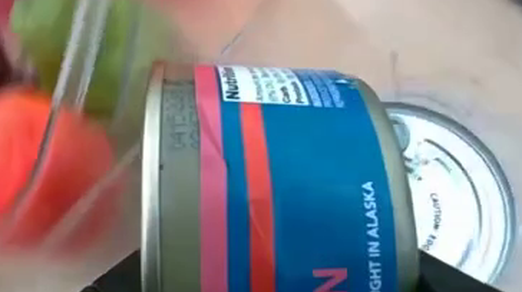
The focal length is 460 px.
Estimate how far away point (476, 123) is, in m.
0.198
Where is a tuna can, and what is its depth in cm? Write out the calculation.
Pixel: (280, 269)
Opposite edges: (144, 243), (415, 243)
Apparent size = 415 - 144 = 271 px
Physical size: about 4.5 cm
Distance from the camera = focal length * physical size / apparent size = 460 * 4.5 / 271 = 7.6 cm
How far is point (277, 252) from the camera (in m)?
0.072
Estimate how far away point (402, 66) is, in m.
0.223
